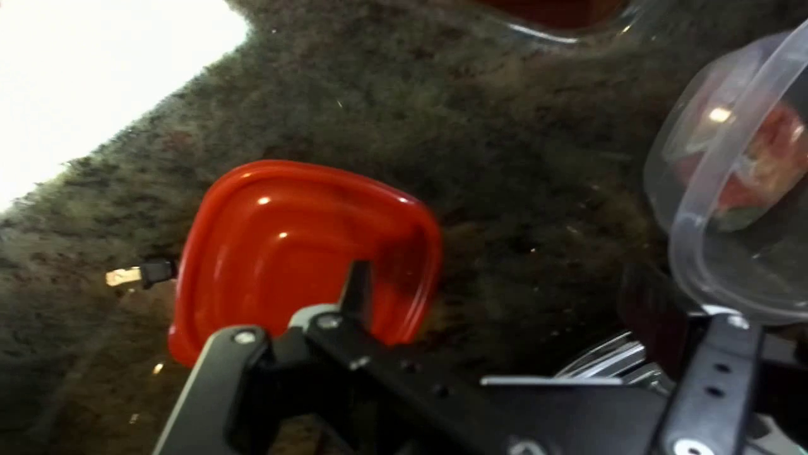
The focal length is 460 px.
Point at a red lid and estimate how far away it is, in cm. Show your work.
Position in the image: (271, 246)
Endpoints: (141, 272), (442, 240)
Size in the image = sqrt((442 - 141)^2 + (272 - 240)^2) = 303 px
True size: about 18.1 cm
Depth = focal length * true size / size in the image = 460 * 18.1 / 303 = 27.5 cm
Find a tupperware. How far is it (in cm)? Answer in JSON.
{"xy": [692, 239], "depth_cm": 23.7}
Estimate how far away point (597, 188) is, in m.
0.313
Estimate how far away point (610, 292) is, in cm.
35.3
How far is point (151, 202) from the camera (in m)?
0.274
